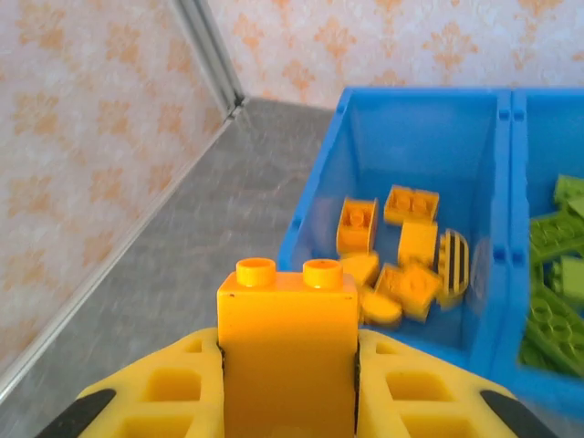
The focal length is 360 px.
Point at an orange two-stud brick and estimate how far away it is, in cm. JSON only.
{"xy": [286, 338], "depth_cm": 7.9}
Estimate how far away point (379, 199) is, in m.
0.408
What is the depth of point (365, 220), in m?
0.357
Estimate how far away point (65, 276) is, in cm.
48.3
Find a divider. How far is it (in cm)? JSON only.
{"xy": [503, 182], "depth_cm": 25.7}
